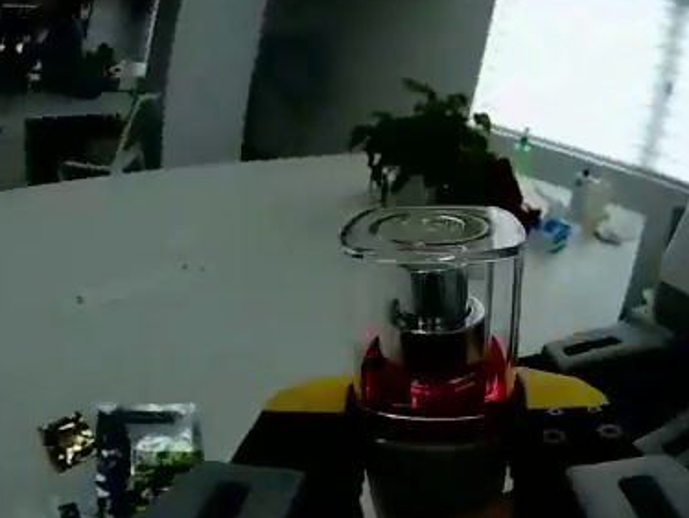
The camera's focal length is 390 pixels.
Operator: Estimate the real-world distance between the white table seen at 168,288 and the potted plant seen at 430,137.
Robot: 68.8 centimetres.
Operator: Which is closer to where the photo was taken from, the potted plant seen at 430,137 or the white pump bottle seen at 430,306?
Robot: The white pump bottle.
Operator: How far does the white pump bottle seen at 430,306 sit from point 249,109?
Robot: 415.4 centimetres.
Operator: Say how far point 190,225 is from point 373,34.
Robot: 255.4 centimetres.
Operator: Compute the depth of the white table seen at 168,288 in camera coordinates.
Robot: 58.6 centimetres.
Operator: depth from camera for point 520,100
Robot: 214.0 centimetres.
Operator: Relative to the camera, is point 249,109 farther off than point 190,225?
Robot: Yes.
